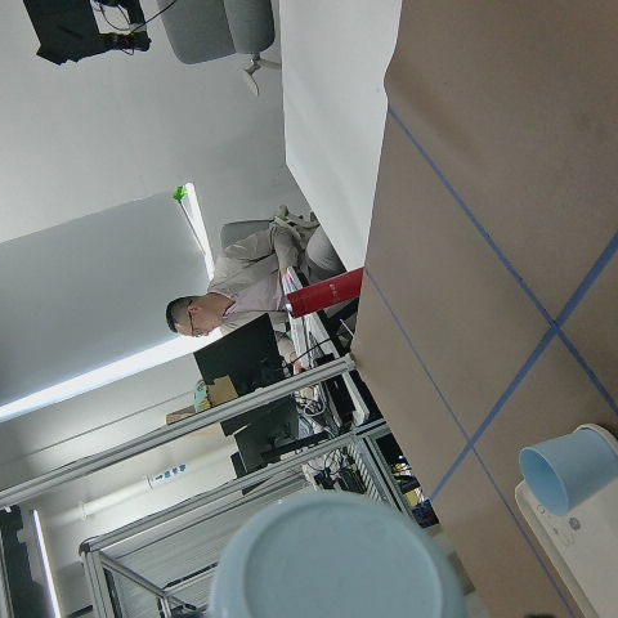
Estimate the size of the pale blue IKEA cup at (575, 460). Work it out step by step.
Actual size ~ 10.2 cm
Edge pixels: (531, 490), (606, 440)
Apparent size = sqrt((606 - 531)**2 + (490 - 440)**2) = 90 px
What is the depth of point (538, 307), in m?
0.68
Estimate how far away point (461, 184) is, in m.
0.75
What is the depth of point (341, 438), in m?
2.08
